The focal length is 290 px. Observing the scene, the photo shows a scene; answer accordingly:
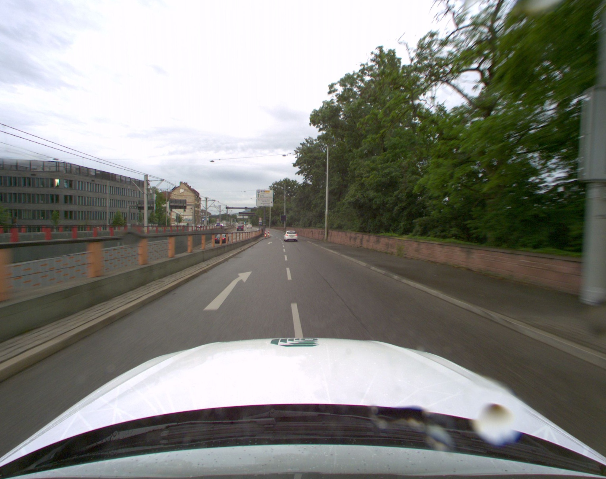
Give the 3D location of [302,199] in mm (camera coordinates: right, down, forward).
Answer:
(-203, -9296, 66428)

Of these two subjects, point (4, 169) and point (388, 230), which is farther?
point (4, 169)

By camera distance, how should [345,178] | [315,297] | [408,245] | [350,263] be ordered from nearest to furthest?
[315,297]
[350,263]
[408,245]
[345,178]

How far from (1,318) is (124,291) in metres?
2.81

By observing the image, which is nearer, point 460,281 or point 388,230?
point 460,281

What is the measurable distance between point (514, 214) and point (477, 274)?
3242 mm

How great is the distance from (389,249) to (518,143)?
9562mm

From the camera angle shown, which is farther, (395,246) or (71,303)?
(395,246)

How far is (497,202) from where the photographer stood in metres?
9.83

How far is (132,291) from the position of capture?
20.9ft

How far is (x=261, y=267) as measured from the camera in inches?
465

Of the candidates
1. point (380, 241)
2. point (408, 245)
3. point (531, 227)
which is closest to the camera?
point (531, 227)

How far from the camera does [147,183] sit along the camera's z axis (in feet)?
115

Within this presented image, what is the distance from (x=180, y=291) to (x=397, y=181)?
16045 millimetres

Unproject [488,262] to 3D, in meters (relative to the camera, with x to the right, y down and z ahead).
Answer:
(5.75, 0.70, 9.25)

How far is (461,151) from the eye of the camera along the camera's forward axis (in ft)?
38.8

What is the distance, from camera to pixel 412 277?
8.58 metres

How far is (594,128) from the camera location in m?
5.13

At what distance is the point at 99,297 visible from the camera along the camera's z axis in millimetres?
5381

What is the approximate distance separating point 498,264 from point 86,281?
10.4m

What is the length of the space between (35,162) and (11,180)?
6487 mm

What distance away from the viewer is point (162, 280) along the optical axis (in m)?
7.79

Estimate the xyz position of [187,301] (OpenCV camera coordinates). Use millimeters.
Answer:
(-2512, 1319, 6197)
